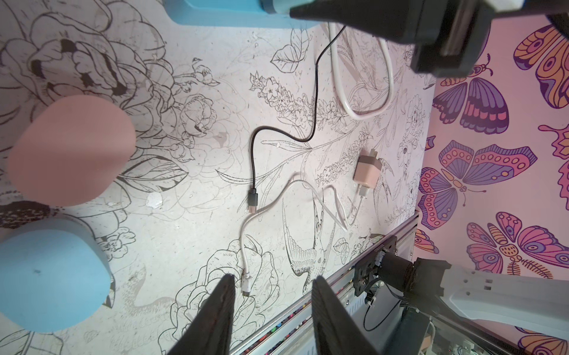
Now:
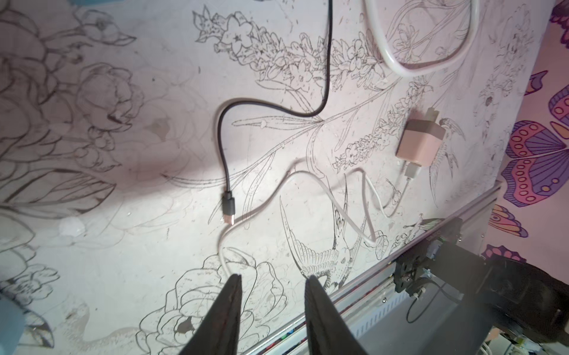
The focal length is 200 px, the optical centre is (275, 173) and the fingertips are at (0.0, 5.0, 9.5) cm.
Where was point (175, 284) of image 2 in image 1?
[207, 261]
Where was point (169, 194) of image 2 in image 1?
[217, 185]
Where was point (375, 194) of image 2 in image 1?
[341, 206]
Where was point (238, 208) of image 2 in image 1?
[258, 202]
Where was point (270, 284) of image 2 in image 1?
[270, 273]
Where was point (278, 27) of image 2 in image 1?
[291, 88]
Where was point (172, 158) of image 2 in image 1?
[224, 159]
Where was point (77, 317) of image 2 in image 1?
[136, 280]
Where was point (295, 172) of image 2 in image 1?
[295, 181]
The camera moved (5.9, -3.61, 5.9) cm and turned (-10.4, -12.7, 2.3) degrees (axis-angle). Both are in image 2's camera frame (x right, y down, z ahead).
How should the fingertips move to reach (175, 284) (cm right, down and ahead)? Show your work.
Match in image 1: (207, 261)
Lens distortion: small
Corrected for the turn = (207, 261) rotated by (10.4, 12.7, -2.3) degrees = (259, 219)
Shift in x = 259 - 175 = 84 px
Pixels from centre = 259 - 275 = -16 px
Depth = (focal length · move right - pixels from centre · move ahead) / shift = (200 · 5.9 - (-16) · 5.9) / 84 = (1180 - (-94.4)) / 84 = 1274.4 / 84 = 15.2 cm
Right of the camera ≈ -7.5 cm
Down from the camera ≈ 7.9 cm
Offset = (right, down, depth) - fingertips = (-7.5, 7.9, 15.2) - (0.0, 5.0, 9.5) = (-7.5, 2.9, 5.7) cm
Would the fingertips close on that exact spot? no
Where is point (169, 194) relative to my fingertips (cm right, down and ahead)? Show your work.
Match in image 1: (217, 185)
Lens distortion: small
Corrected for the turn = (217, 185) rotated by (10.4, 12.7, -2.3) degrees = (263, 150)
Shift in x = 263 - 169 = 94 px
Pixels from centre = 263 - 275 = -12 px
Depth = (focal length · move right - pixels from centre · move ahead) / shift = (200 · 5.9 - (-12) · 5.9) / 94 = (1180 - (-70.8)) / 94 = 1250.8 / 94 = 13.3 cm
Right of the camera = (x - centre x) · depth / focal length = (169 - 275) · 13.3 / 200 = -7.0 cm
Down from the camera = (y - centre y) · depth / focal length = (194 - 173) · 13.3 / 200 = 1.4 cm
Offset = (right, down, depth) - fingertips = (-7.0, 1.4, 13.3) - (0.0, 5.0, 9.5) = (-7.0, -3.6, 3.8) cm
Would the fingertips close on that exact spot? no
